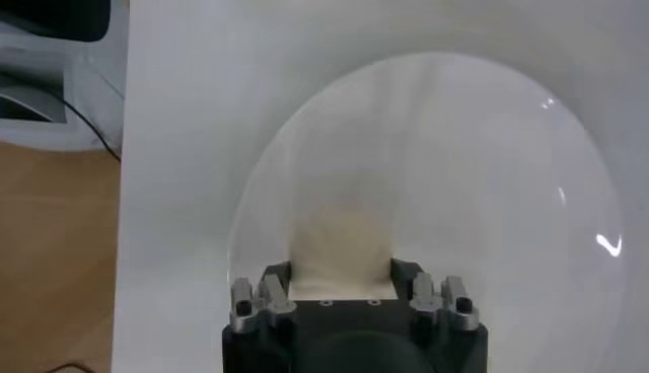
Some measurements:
Q: Between the point at [548, 131] and the point at [54, 328], what's closest to the camera? Answer in a sentence.
A: Pretty sure it's the point at [548, 131].
Q: In this picture, how far from the camera is the point at [77, 204]? Give it in inches. Tell me briefly.
A: 36.1 inches from the camera.
Q: Estimate how far from the lens the point at [404, 18] is. Give it in inches. Tell me briefly.
A: About 10.1 inches.
Q: Depth reading at the point at [111, 176]? Give it in inches. Answer in a sentence.
A: Its depth is about 36.4 inches.
Q: Depth of the point at [130, 277] from the viewer? Give it in inches. Answer in a sentence.
A: That's 9.2 inches.
Q: Does the point at [136, 222] lie beyond 20 inches of the camera?
A: no
Q: I want to know how far the point at [111, 176] is from the point at [54, 328]. Give it in inches. Tell me briefly.
A: Around 17.9 inches.
